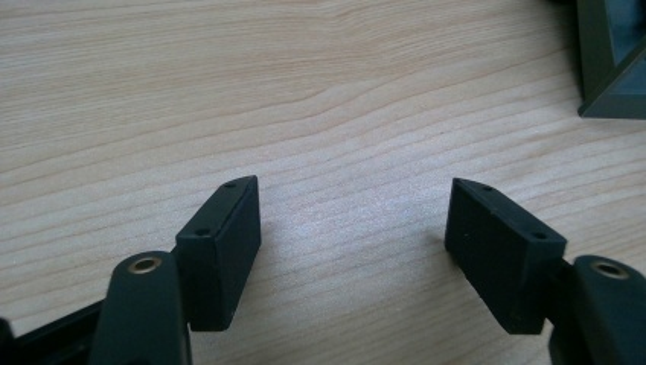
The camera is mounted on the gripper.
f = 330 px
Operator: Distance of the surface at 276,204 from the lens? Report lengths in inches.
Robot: 4.7 in or so.
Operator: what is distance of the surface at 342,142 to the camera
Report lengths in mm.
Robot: Depth: 131 mm.
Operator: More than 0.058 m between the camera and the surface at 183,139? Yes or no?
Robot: yes
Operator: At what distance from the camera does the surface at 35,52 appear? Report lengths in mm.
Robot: 155 mm, roughly.
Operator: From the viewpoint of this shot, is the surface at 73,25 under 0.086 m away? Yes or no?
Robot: no
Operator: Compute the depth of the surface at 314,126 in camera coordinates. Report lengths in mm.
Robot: Somewhere near 134 mm.
